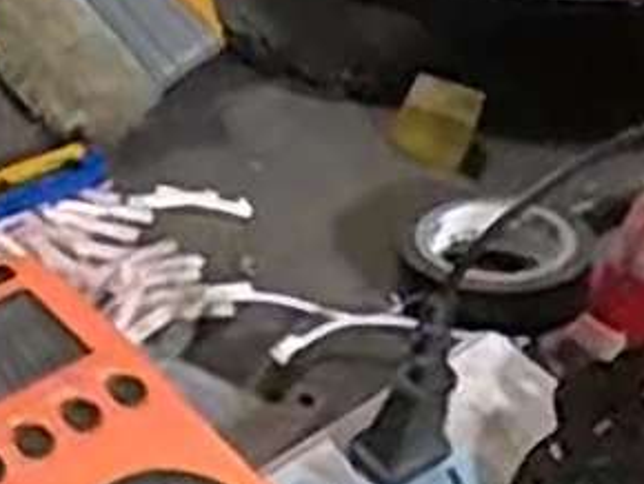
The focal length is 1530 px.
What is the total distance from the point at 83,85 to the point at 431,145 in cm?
13.0

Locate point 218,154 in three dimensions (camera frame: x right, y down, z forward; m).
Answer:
(-0.037, -0.031, 0.544)

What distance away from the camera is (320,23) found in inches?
24.17

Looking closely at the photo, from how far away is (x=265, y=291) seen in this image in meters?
0.491

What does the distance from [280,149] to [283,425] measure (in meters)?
0.149

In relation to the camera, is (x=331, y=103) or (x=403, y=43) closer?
(x=331, y=103)

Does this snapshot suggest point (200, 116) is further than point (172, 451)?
Yes

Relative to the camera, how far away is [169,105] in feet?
1.822

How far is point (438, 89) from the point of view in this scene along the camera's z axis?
0.561 meters

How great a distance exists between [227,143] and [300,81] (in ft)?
0.161

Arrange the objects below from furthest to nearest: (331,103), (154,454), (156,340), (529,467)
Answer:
(331,103) > (156,340) > (529,467) > (154,454)

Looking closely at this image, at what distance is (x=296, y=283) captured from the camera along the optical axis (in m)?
0.500

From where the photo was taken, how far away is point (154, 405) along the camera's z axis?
0.364 metres

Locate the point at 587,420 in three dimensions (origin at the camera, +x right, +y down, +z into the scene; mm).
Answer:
(72, 48, 424)

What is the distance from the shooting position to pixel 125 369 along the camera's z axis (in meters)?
0.368

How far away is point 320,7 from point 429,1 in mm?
55

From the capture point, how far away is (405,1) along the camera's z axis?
633mm

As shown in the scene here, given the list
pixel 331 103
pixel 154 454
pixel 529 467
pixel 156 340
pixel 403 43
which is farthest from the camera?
pixel 403 43

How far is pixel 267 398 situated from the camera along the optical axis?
44.8 cm

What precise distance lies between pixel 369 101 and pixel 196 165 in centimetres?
8.6

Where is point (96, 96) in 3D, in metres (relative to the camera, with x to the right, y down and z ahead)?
(-0.078, -0.050, 0.525)

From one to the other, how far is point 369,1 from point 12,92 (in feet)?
0.523

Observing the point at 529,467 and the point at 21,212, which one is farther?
the point at 21,212
